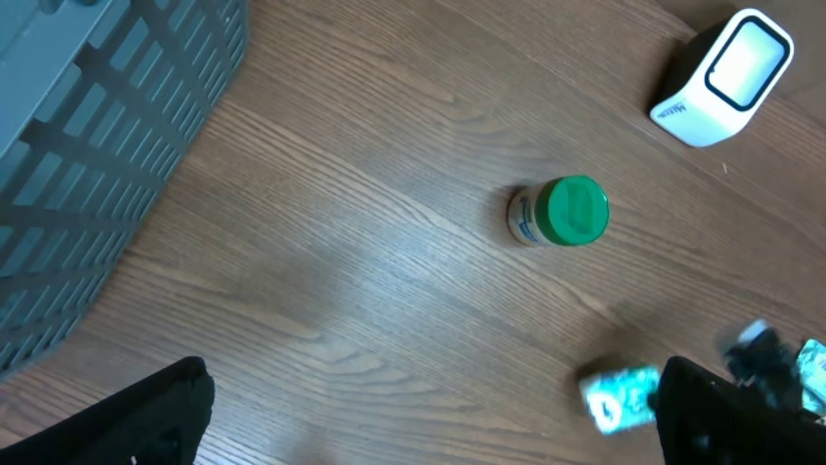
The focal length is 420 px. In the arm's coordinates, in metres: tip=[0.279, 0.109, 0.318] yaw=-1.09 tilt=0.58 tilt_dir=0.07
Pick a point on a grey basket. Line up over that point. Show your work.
Grey basket: at (119, 66)
Spot straight below the gripper: (329, 290)
Offset right in the image: about -0.109 m
Offset up in the image: about 0.115 m
Image right, in the arm's axes = (cos(yaw), sin(yaw)) = (cos(-1.09), sin(-1.09)) = (0.462, -0.887)
Image up, in the arm's axes = (-sin(yaw), cos(yaw)) = (0.887, 0.462)
Move = offset right * image right + offset up * image up = -0.109 * (0.462, -0.887) + 0.115 * (0.887, 0.462) = (0.052, 0.150) m
Goal = tip + move = (0.279, 0.109) + (0.052, 0.150) = (0.331, 0.259) m
Distance to move = sqrt(0.052^2 + 0.150^2) = 0.159 m
Lined up before moving (within 0.02 m)? 0.159 >= 0.02, so no
